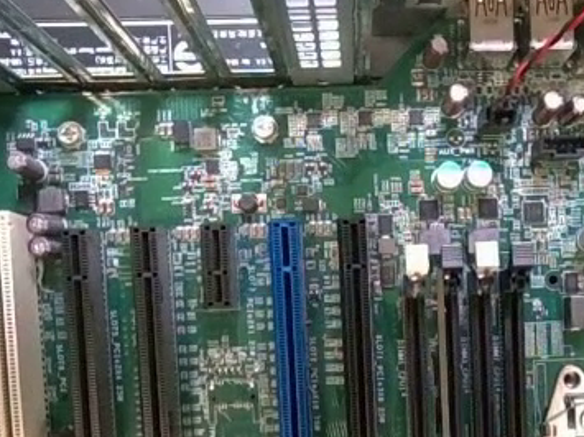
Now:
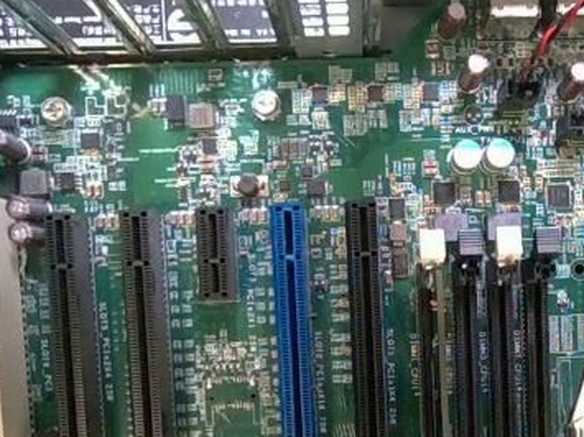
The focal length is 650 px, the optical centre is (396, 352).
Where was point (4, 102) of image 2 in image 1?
[23, 126]
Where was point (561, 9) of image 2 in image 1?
[534, 44]
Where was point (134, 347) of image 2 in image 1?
[143, 351]
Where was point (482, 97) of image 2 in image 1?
[464, 122]
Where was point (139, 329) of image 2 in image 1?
[147, 335]
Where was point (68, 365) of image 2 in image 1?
[82, 368]
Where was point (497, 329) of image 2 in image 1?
[477, 335]
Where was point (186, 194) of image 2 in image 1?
[191, 211]
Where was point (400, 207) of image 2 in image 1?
[388, 223]
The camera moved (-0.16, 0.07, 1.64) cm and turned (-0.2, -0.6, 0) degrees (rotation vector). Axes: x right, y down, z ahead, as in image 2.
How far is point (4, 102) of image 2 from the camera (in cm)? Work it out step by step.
In image 1: (23, 126)
Lens distortion: too large to triangulate
Depth by eye: about 18.0 cm
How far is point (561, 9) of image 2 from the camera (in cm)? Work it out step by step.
In image 1: (534, 44)
Lens distortion: small
Without the rotation = (534, 44) rotated by (0.2, 0.6, 0) degrees = (541, 41)
Disparity in y = 41 - 9 = 32 px
Pixels from centre = 41 - 352 = -311 px
Depth = (focal length * move down - pixels from centre * move ahead) / disparity = (650 * 0.07 - (-311) * 1.64) / 32 = (45.5 - (-510.04)) / 32 = 555.54 / 32 = 17.4 cm
